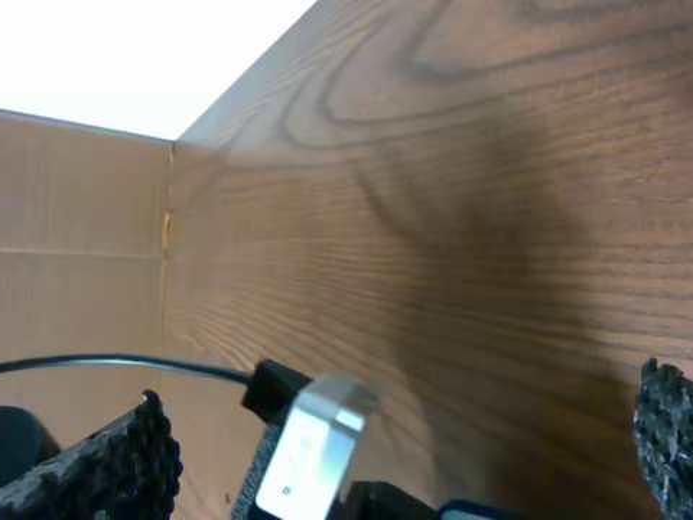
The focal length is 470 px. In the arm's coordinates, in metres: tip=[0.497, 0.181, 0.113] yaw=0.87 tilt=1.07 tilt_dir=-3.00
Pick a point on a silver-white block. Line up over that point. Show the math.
Silver-white block: at (309, 448)
Spot straight below the gripper: (662, 397)
Offset right in the image ≈ -0.069 m
Offset up in the image ≈ -0.016 m
Image right, in the arm's axes = (cos(yaw), sin(yaw)) = (cos(0.87), sin(0.87)) = (0.645, 0.764)
Image up, in the arm's axes = (-sin(yaw), cos(yaw)) = (-0.764, 0.645)
Move = offset right × image right + offset up × image up = -0.069 × (0.645, 0.764) + (-0.016) × (-0.764, 0.645) = (-0.032, -0.063) m
Target = tip + move = (0.497, 0.181) + (-0.032, -0.063) = (0.465, 0.118) m
Length of the move = √((-0.032)² + (-0.063)²) = 0.071 m
Lined up already (within 0.02 m)? 0.071 ≥ 0.02, so no
